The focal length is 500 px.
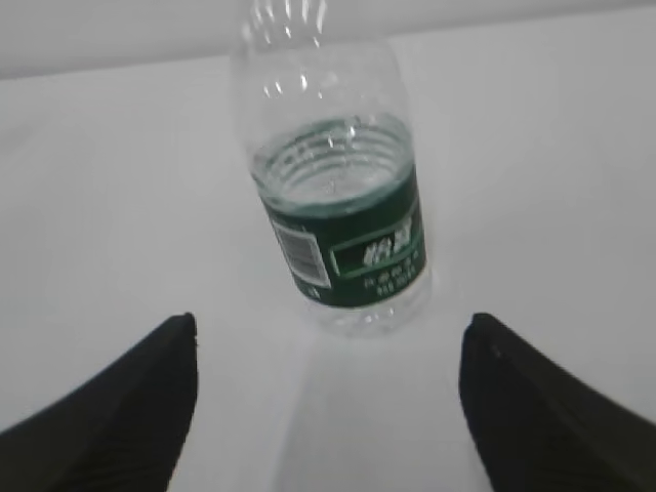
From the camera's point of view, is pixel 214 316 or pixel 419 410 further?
pixel 214 316

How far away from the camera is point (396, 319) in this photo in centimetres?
23.2

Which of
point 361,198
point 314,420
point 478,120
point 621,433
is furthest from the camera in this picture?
point 478,120

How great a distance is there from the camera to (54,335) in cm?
27.0

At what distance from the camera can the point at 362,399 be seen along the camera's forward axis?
0.208m

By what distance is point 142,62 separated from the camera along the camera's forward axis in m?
0.540

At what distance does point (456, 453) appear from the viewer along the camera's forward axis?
0.183 meters

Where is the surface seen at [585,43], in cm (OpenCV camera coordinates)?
(20.0, -14.4, 39.7)

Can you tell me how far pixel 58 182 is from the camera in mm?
392

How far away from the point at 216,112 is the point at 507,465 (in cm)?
39.2

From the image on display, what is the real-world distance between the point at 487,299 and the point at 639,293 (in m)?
0.063

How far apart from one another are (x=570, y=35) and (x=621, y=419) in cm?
41.4

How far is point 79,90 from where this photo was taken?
0.528m

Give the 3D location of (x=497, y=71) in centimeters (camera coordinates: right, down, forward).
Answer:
(12.9, -12.0, 39.0)

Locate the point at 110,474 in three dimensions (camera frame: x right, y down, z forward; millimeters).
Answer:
(-31, 35, 72)

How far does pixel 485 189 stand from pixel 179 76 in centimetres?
34.5

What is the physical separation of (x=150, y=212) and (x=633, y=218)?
0.286m

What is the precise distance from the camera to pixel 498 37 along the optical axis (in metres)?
0.434

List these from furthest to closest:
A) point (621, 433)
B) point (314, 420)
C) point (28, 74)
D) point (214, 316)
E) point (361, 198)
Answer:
point (28, 74) → point (214, 316) → point (314, 420) → point (361, 198) → point (621, 433)

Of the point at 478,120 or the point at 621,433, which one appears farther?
the point at 478,120

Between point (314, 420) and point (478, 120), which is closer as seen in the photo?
point (314, 420)

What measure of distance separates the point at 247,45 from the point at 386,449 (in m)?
0.425

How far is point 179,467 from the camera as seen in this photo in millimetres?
200
